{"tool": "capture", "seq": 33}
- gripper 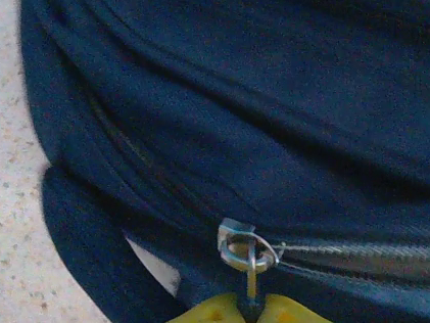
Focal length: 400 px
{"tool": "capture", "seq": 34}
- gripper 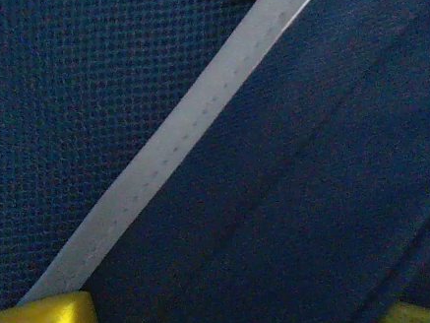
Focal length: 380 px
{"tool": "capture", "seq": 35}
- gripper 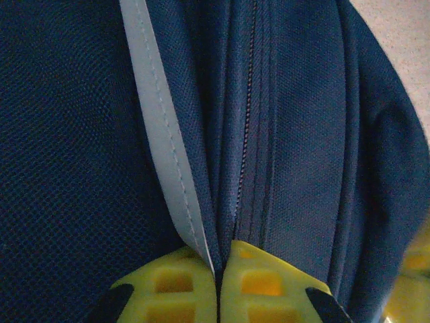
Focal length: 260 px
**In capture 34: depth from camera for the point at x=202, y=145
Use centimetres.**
~9.1 centimetres

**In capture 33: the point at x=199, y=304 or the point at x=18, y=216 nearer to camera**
The point at x=199, y=304

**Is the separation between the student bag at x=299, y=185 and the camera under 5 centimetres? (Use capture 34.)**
Nope

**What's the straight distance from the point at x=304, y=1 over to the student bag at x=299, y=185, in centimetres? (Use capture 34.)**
~4.3 centimetres

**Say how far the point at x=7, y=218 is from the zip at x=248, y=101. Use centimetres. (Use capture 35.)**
~8.4 centimetres

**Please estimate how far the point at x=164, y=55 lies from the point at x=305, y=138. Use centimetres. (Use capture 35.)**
~6.1 centimetres

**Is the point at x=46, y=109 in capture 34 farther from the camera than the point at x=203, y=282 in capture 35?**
Yep

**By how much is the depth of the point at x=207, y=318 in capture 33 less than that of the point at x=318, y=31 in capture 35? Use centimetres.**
3.6 centimetres

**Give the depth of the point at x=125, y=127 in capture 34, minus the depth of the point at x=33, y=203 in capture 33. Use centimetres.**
-9.7 centimetres

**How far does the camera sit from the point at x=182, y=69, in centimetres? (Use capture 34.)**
~9.4 centimetres

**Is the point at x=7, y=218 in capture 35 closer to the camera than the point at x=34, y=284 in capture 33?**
Yep

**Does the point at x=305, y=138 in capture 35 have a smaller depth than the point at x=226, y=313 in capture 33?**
Nope

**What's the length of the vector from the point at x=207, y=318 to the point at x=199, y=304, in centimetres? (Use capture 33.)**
~0.6 centimetres

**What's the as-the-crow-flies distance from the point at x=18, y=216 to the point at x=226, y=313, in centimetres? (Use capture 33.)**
~14.4 centimetres

